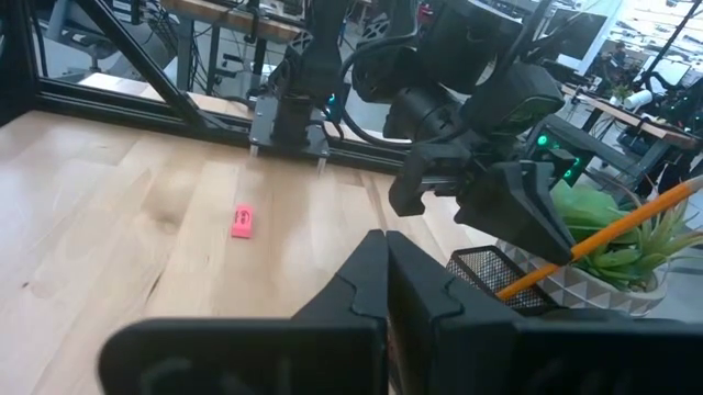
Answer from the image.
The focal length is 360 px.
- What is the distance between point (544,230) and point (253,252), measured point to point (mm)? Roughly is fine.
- 269 mm
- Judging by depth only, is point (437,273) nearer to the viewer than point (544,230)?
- yep
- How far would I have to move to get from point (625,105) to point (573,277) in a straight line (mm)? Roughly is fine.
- 3718 mm
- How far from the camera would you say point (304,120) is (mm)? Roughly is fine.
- 555 mm
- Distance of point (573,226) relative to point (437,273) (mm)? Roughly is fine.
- 279 mm
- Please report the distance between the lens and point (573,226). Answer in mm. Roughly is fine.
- 297 mm
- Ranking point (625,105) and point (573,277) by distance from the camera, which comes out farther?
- point (625,105)
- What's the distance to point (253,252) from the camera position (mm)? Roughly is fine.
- 372 mm
